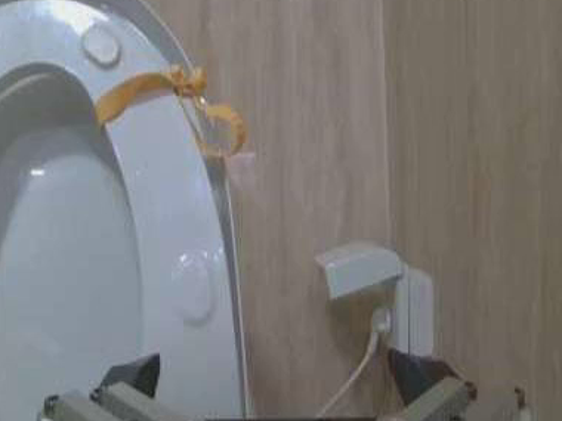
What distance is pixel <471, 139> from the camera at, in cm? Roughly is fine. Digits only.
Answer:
55
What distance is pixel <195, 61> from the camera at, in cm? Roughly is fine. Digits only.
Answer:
76
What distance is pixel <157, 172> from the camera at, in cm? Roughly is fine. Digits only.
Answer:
44
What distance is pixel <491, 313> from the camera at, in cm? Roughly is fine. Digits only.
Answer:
52
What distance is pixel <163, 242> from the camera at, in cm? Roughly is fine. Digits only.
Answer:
42
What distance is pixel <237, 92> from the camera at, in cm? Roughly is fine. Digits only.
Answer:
76
